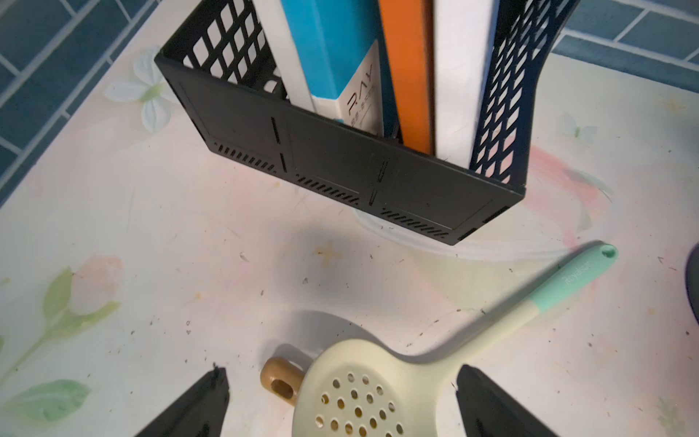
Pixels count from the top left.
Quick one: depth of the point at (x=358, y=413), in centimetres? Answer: 18.4 cm
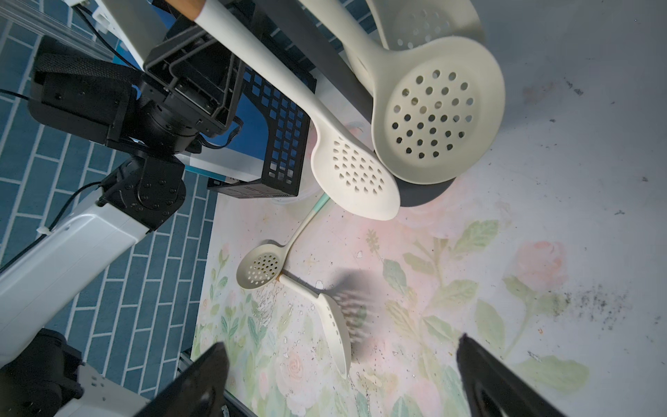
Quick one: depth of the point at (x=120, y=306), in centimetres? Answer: 61.7 cm
